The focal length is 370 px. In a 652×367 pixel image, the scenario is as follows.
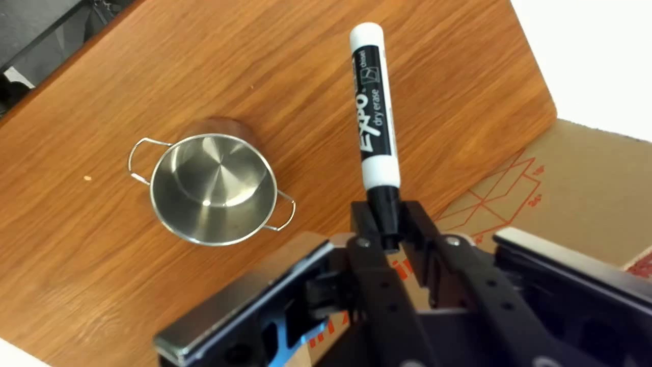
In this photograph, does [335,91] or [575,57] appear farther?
[575,57]

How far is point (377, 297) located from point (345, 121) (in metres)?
0.293

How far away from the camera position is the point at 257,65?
1.095ft

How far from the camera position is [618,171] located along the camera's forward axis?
32.5 cm

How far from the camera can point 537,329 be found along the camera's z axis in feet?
0.263

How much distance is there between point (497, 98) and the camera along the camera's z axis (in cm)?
39.6

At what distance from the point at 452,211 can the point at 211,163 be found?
0.864 feet

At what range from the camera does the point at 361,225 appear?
5.66 inches

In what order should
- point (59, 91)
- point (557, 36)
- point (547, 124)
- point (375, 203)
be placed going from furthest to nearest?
1. point (547, 124)
2. point (557, 36)
3. point (59, 91)
4. point (375, 203)

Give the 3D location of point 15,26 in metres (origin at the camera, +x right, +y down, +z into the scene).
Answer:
(-0.248, -0.126, 0.298)

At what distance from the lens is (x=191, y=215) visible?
1.079 ft

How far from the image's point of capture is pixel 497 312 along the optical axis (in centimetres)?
8.7

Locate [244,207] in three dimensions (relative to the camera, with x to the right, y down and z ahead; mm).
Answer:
(-79, 21, 356)

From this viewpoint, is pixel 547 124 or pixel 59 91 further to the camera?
pixel 547 124

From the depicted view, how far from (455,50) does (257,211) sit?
247 millimetres

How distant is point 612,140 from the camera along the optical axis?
35.5 centimetres

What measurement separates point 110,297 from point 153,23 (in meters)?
0.274
